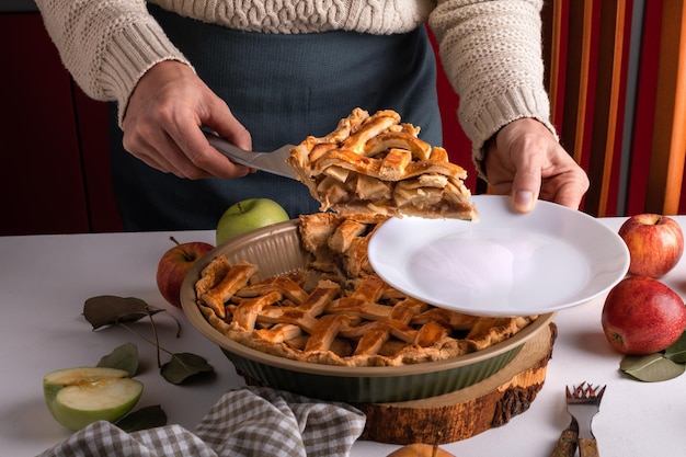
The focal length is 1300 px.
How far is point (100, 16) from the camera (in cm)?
115.8
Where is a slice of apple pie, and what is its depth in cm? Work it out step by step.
Position in the image: (380, 170)
Edge pixels: (290, 150), (470, 194)
Span in pixels = sqrt((470 - 290)^2 + (194 - 150)^2) = 185 px
True span: about 13.8 cm
Distance from the camera = focal length * true span / span in pixels = 1300 * 13.8 / 185 = 97.0 cm
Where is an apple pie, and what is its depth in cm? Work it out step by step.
Position in the image: (336, 305)
Edge pixels: (198, 282), (527, 324)
Span in pixels = sqrt((527 - 198)^2 + (324 - 282)^2) = 332 px
True span: about 25.3 cm
Distance from the camera = focal length * true span / span in pixels = 1300 * 25.3 / 332 = 99.1 cm
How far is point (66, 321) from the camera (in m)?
1.095
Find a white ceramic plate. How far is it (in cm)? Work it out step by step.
Position in the image: (500, 259)
Edge pixels: (370, 259), (627, 259)
Span in pixels = 627 - 370 = 257 px
True span: about 20.4 cm
Distance from the camera = focal length * true span / span in pixels = 1300 * 20.4 / 257 = 103.2 cm
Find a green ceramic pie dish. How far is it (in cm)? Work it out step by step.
Position in the image: (332, 377)
Edge pixels: (184, 285), (480, 380)
Span in pixels = sqrt((480 - 184)^2 + (380 - 285)^2) = 311 px
True span: about 22.0 cm
Distance from the camera = focal length * true span / span in pixels = 1300 * 22.0 / 311 = 92.0 cm
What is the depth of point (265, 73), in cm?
129.5
